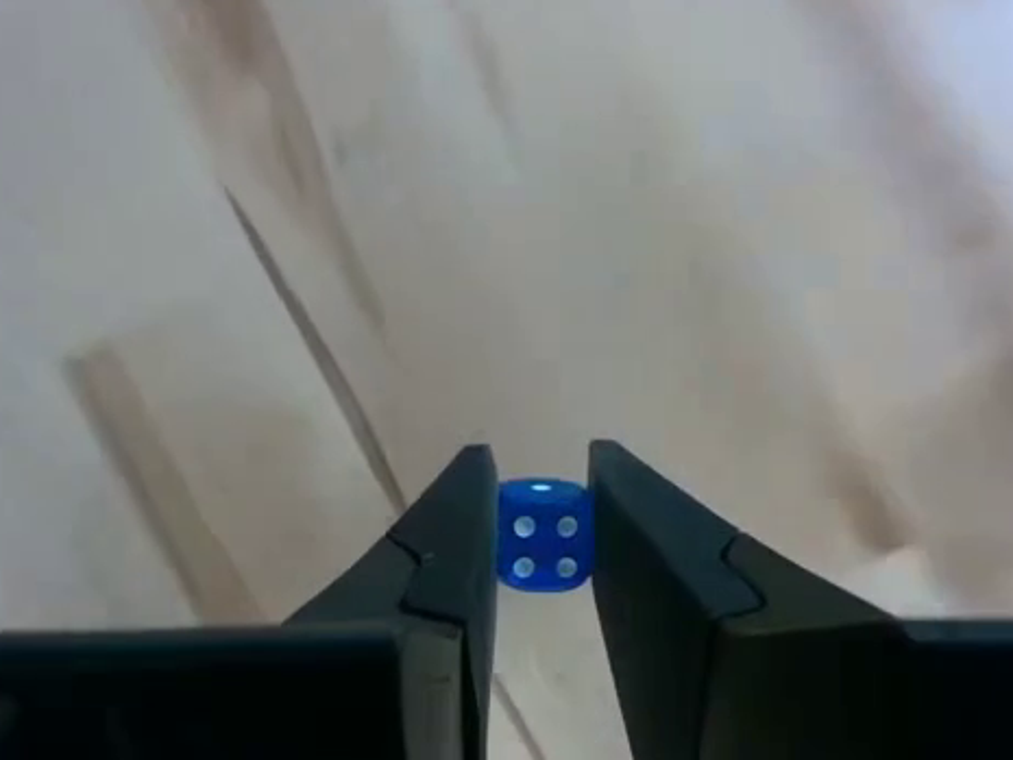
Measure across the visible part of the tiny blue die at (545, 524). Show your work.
Physical span: about 1.6 cm
Edges: (545, 480), (545, 591)
Span in the image = 591 - 480 = 111 px
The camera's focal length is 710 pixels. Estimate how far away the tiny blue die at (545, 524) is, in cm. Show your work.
Depth = focal length * physical span / span in the image = 710 * 1.6 / 111 = 10.2 cm
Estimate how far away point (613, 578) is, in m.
0.09
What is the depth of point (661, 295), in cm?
14.1
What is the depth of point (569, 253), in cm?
14.0
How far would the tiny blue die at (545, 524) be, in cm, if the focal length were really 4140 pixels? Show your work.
Depth = focal length * physical span / span in the image = 4140 * 1.6 / 111 = 59.7 cm
